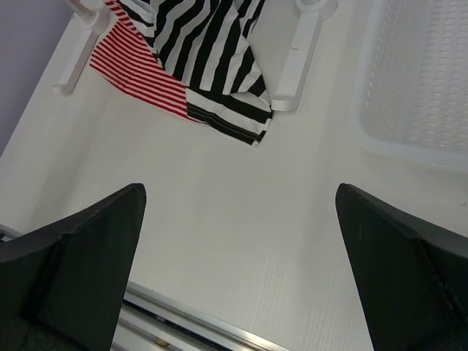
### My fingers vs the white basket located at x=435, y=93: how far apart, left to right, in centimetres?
22.6 to the right

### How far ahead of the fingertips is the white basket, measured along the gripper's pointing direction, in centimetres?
21.8

